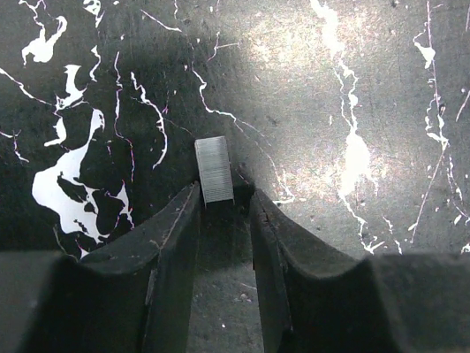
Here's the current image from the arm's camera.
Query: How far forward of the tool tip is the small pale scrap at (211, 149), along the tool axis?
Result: 14 mm
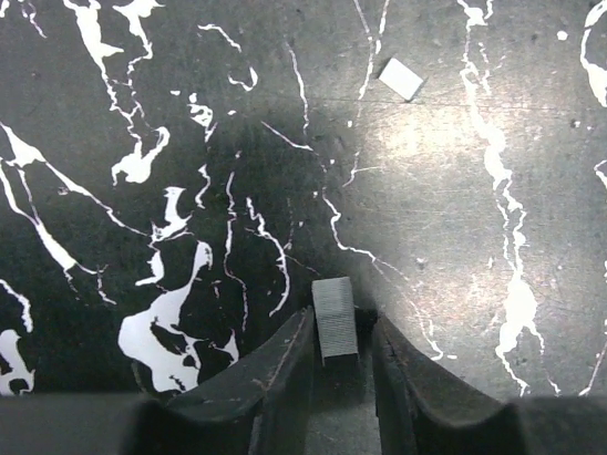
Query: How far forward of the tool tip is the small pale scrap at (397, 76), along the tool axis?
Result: 50 mm
